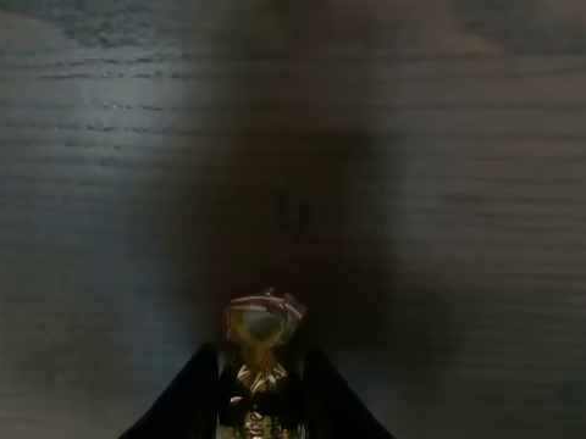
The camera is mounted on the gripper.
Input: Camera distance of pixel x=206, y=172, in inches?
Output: about 3.6 inches
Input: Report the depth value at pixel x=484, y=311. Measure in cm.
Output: about 10.6 centimeters
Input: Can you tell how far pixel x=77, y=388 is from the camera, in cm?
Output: about 10.5 centimeters
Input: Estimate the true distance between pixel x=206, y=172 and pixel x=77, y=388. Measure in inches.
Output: about 2.8 inches
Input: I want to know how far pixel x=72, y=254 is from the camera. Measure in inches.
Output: about 3.8 inches
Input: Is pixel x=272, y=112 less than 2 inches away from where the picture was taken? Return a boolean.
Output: false
